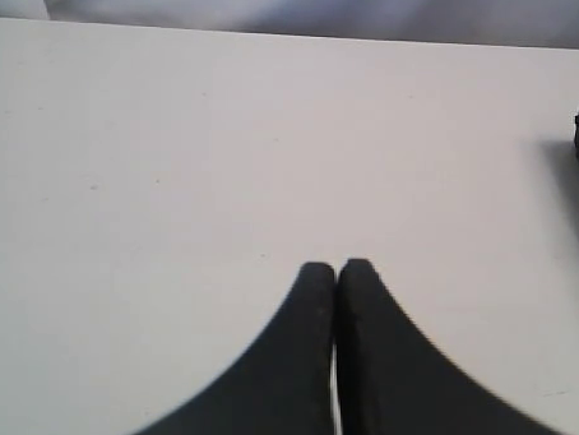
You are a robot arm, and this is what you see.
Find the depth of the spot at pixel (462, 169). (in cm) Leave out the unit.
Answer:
47.1
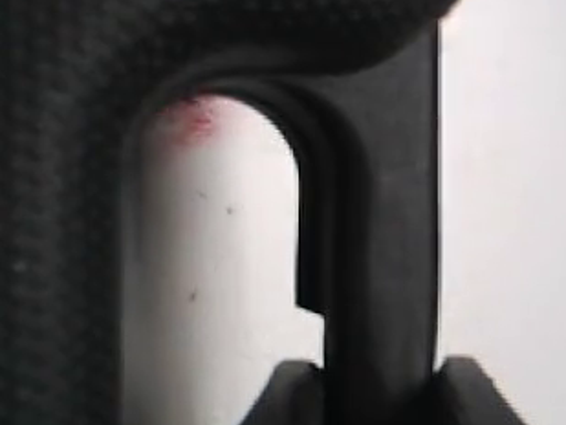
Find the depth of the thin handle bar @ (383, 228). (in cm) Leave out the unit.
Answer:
10.5
